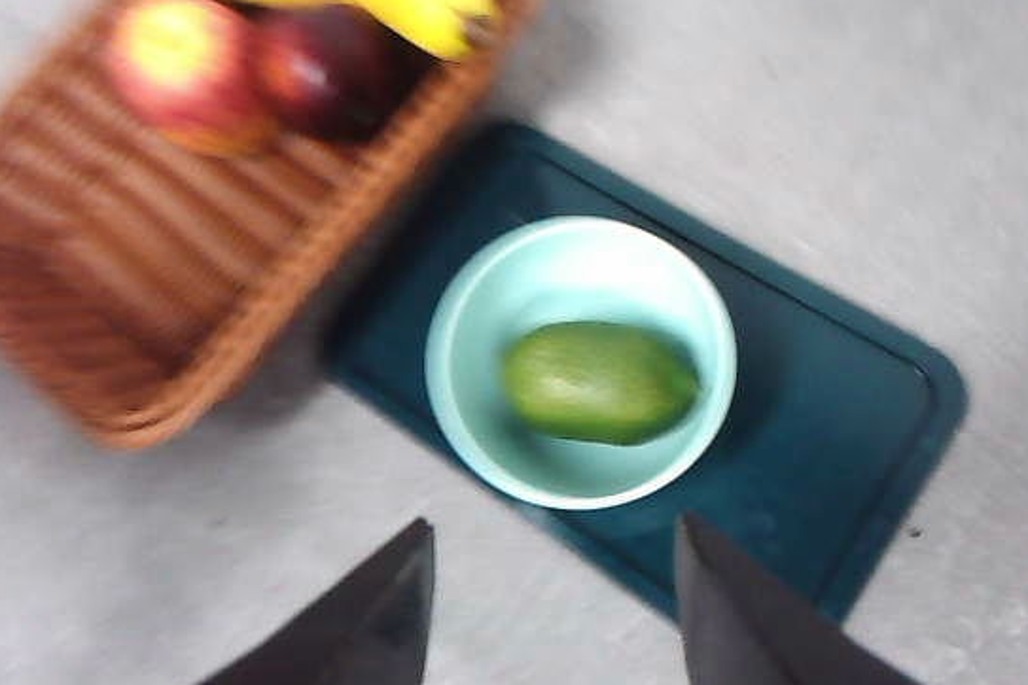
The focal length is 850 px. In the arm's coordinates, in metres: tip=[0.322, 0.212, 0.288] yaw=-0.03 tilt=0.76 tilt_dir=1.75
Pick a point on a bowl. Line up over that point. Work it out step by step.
Bowl: at (567, 267)
Spot straight below the gripper: (665, 629)
Error right in the image ≈ -0.034 m
Error up in the image ≈ 0.147 m
Image right, in the arm's axes = (cos(yaw), sin(yaw)) = (cos(-0.03), sin(-0.03)) = (1.000, -0.030)
Image up, in the arm's axes = (-sin(yaw), cos(yaw)) = (0.030, 1.000)
Move = error right × image right + error up × image up = -0.034 × (1.000, -0.030) + 0.147 × (0.030, 1.000) = (-0.030, 0.148) m
Goal = tip + move = (0.322, 0.212) + (-0.030, 0.148) = (0.292, 0.360) m
Length of the move = √((-0.030)² + 0.148²) = 0.151 m
Lined up before moving (within 0.02 m)? 0.151 ≥ 0.02, so no
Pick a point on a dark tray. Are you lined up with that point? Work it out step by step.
Dark tray: at (845, 413)
Spot straight below the gripper: (665, 629)
Error right in the image ≈ 0.081 m
Error up in the image ≈ 0.089 m
Image right, in the arm's axes = (cos(yaw), sin(yaw)) = (cos(-0.03), sin(-0.03)) = (1.000, -0.030)
Image up, in the arm's axes = (-sin(yaw), cos(yaw)) = (0.030, 1.000)
Move = error right × image right + error up × image up = 0.081 × (1.000, -0.030) + 0.089 × (0.030, 1.000) = (0.084, 0.087) m
Goal = tip + move = (0.322, 0.212) + (0.084, 0.087) = (0.406, 0.299) m
Length of the move = √(0.084² + 0.087²) = 0.121 m
Lined up (within 0.02 m)? 0.121 ≥ 0.02, so no
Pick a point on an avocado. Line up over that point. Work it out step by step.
Avocado: at (597, 381)
Spot straight below the gripper: (665, 629)
Error right in the image ≈ -0.021 m
Error up in the image ≈ 0.091 m
Image right, in the arm's axes = (cos(yaw), sin(yaw)) = (cos(-0.03), sin(-0.03)) = (1.000, -0.030)
Image up, in the arm's axes = (-sin(yaw), cos(yaw)) = (0.030, 1.000)
Move = error right × image right + error up × image up = -0.021 × (1.000, -0.030) + 0.091 × (0.030, 1.000) = (-0.018, 0.092) m
Goal = tip + move = (0.322, 0.212) + (-0.018, 0.092) = (0.304, 0.304) m
Length of the move = √((-0.018)² + 0.092²) = 0.094 m
Lined up before moving (within 0.02 m)? 0.094 ≥ 0.02, so no
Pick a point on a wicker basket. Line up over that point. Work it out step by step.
Wicker basket: at (133, 267)
Spot straight below the gripper: (665, 629)
Error right in the image ≈ -0.263 m
Error up in the image ≈ 0.173 m
Image right, in the arm's axes = (cos(yaw), sin(yaw)) = (cos(-0.03), sin(-0.03)) = (1.000, -0.030)
Image up, in the arm's axes = (-sin(yaw), cos(yaw)) = (0.030, 1.000)
Move = error right × image right + error up × image up = -0.263 × (1.000, -0.030) + 0.173 × (0.030, 1.000) = (-0.258, 0.181) m
Goal = tip + move = (0.322, 0.212) + (-0.258, 0.181) = (0.064, 0.393) m
Length of the move = √((-0.258)² + 0.181²) = 0.315 m
Lined up before moving (within 0.02 m)? 0.315 ≥ 0.02, so no
